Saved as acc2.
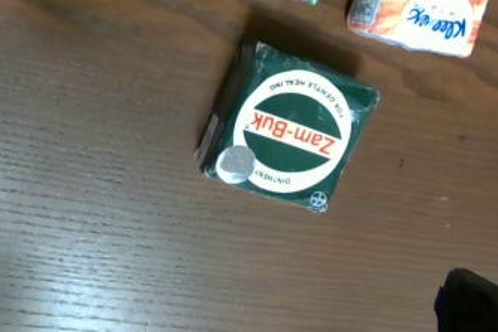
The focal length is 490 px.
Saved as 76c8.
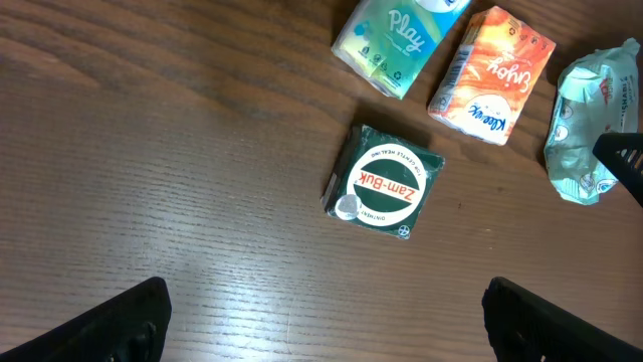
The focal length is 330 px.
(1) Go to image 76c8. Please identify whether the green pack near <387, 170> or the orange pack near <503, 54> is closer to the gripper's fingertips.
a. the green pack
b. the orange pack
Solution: a.
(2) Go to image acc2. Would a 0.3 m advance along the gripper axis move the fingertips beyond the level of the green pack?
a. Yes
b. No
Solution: a.
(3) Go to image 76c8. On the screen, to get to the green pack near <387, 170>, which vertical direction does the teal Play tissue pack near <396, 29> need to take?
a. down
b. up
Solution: a.
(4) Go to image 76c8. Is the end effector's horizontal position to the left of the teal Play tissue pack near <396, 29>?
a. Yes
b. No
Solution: a.
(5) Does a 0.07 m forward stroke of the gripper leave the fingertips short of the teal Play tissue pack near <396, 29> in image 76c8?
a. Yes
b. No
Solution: a.
